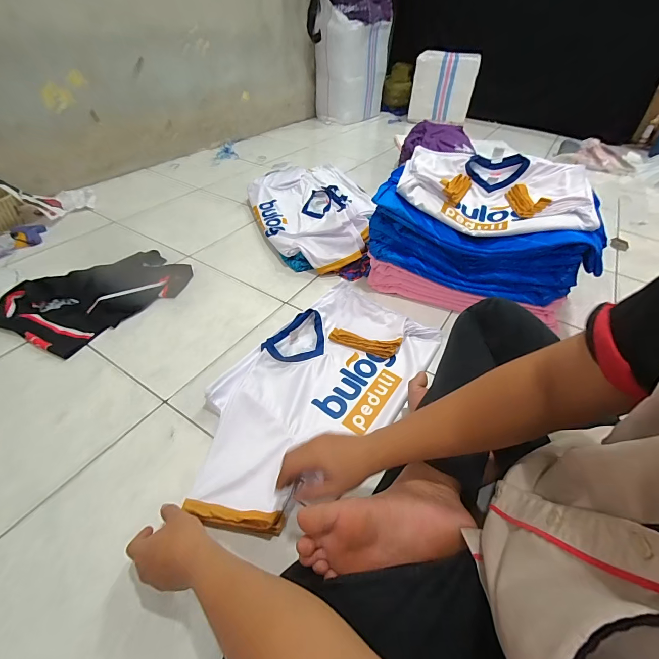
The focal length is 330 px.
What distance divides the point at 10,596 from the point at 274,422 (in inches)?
17.07

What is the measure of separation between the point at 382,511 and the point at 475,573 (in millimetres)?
120

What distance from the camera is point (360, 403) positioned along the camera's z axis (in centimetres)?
70.8

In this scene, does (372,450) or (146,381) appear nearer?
(372,450)

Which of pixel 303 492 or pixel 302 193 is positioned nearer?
pixel 303 492

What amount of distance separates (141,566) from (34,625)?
0.623ft

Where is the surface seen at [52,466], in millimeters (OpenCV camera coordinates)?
(-498, 247, 602)

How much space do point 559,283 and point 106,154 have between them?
1.879 metres

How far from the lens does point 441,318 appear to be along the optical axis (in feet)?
3.185

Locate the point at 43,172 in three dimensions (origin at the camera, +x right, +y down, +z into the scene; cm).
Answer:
(-120.2, -66.2, 140.7)

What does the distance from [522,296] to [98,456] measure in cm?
101.2

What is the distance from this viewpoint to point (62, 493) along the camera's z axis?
1.855 ft

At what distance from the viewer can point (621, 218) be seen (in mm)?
1588

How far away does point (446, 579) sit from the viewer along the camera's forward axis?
0.378 meters

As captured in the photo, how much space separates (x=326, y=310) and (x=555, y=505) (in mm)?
647

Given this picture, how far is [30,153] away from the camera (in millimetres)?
1348

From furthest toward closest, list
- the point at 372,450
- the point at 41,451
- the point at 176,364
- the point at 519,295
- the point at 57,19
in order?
the point at 57,19 > the point at 519,295 > the point at 176,364 > the point at 41,451 > the point at 372,450

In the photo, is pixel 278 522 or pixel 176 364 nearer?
pixel 278 522

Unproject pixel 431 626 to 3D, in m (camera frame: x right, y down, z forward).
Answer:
(0.101, 0.296, 0.333)

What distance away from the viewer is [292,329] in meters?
0.809

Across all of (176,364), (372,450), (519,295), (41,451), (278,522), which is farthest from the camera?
(519,295)

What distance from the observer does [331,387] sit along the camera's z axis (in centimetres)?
73.3

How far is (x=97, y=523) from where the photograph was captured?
20.74 inches
